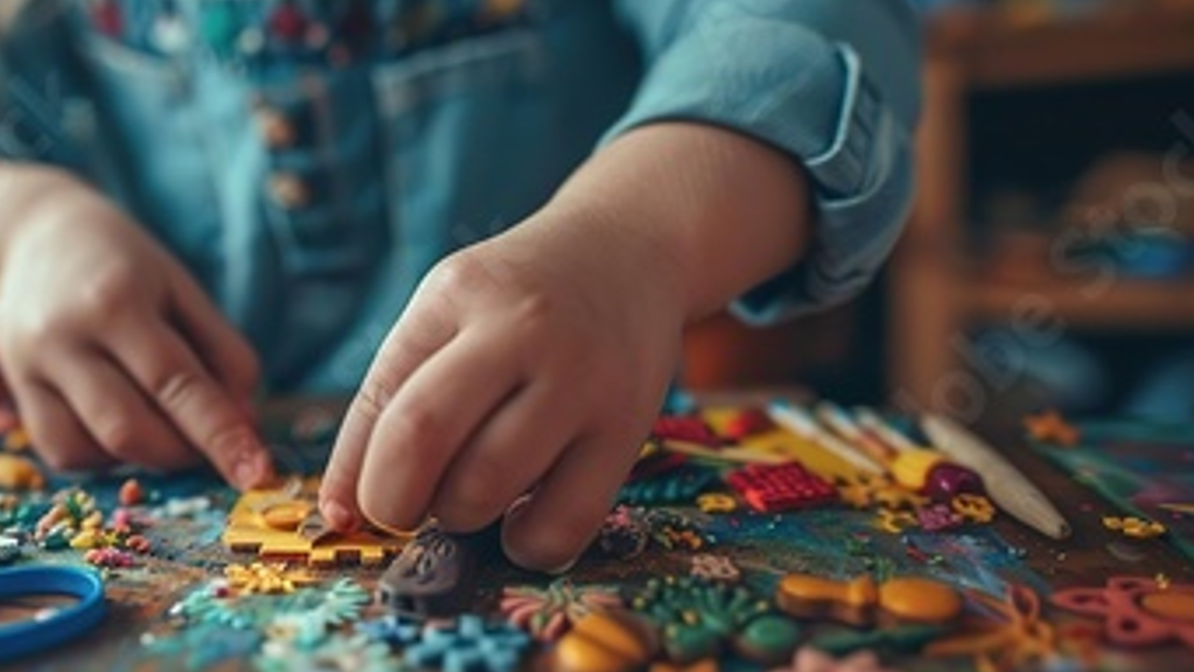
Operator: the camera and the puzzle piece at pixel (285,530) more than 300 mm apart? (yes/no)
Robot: yes
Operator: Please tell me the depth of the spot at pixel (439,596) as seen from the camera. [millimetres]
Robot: 393
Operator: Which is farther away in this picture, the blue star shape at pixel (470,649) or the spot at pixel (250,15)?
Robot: spot at pixel (250,15)
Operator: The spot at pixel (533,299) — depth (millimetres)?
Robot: 412
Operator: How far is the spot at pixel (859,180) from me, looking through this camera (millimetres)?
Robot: 509
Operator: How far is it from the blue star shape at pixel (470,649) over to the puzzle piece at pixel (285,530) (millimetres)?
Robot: 89
